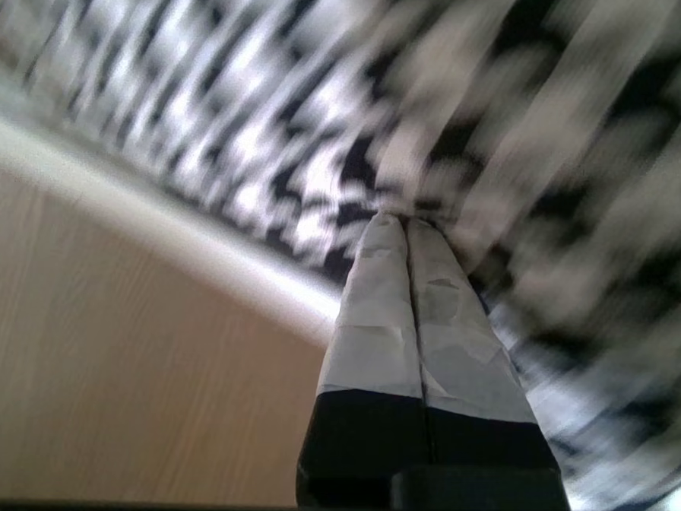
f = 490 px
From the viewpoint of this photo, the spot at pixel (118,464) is 39.0 centimetres away.
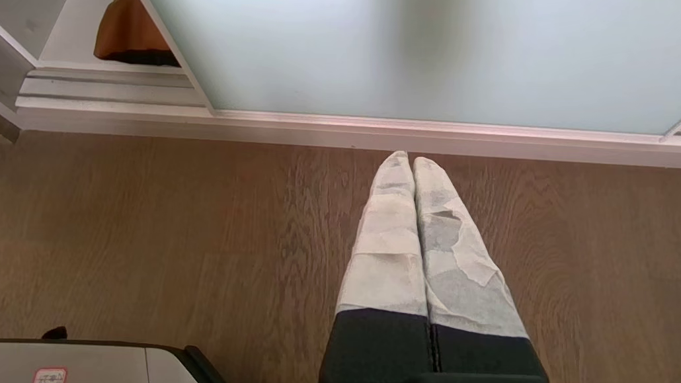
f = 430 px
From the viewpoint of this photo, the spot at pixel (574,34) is 52.7 centimetres away.
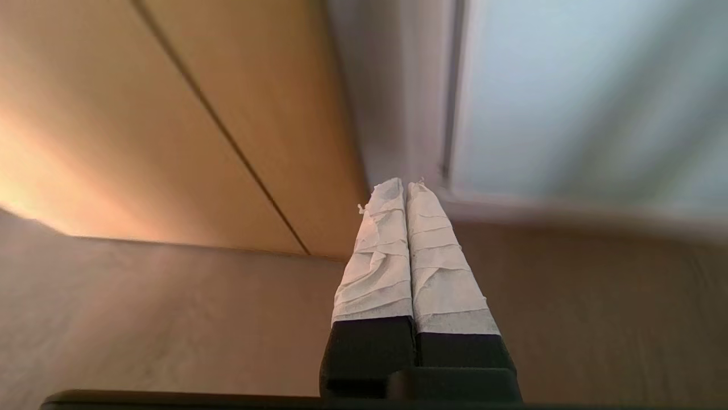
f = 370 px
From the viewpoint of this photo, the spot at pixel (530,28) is 45.9 centimetres away.
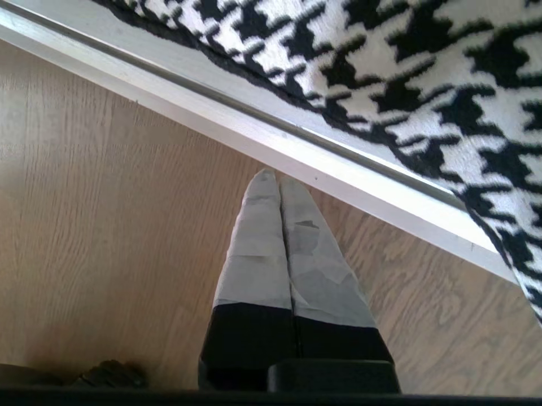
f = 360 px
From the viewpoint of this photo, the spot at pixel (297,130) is 24.3 centimetres away.
